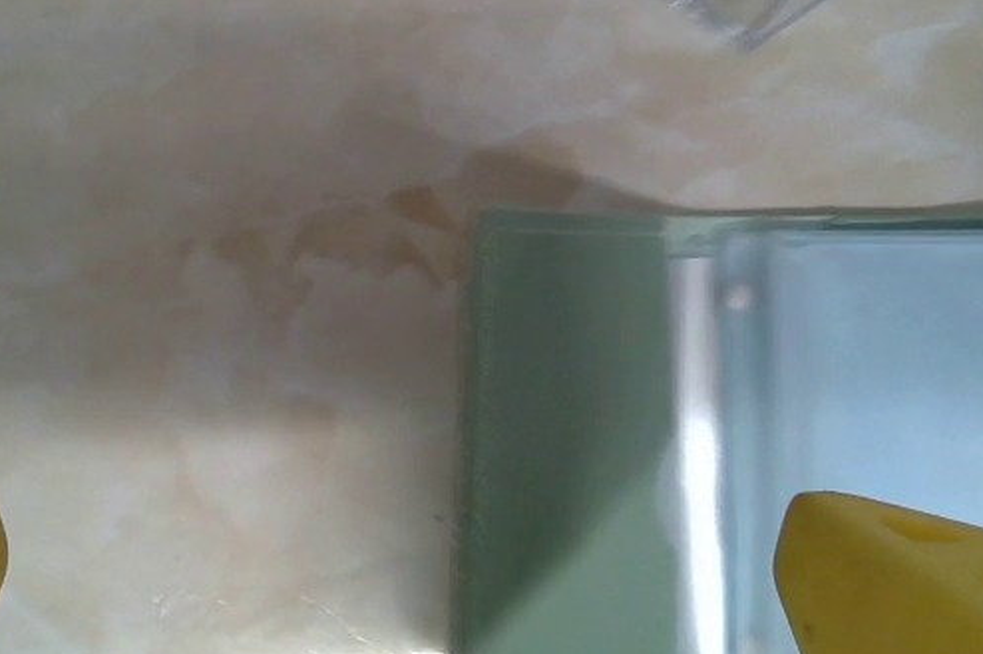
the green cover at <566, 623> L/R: right
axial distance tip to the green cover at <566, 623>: 3.9 cm
